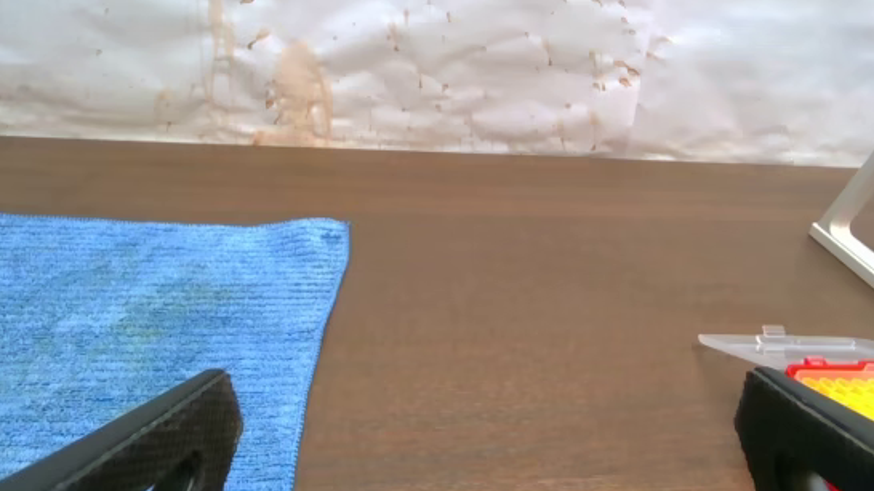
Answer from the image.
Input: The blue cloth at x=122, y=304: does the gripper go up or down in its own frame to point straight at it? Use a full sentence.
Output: In gripper coordinates, the vertical direction toward the blue cloth at x=122, y=304 is down.
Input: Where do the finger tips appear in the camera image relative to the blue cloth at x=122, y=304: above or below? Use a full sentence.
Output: The finger tips appear below the blue cloth at x=122, y=304 in the camera image.
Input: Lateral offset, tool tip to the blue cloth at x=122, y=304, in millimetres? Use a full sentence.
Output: The horizontal offset in the image from the tool tip to the blue cloth at x=122, y=304 is 242 millimetres to the left.
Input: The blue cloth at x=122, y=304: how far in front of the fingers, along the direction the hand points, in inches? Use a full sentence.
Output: The axial distance from the jaws to the blue cloth at x=122, y=304 is 7.3 inches.
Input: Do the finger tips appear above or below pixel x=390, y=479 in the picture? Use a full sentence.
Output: In the picture, the finger tips are above pixel x=390, y=479.
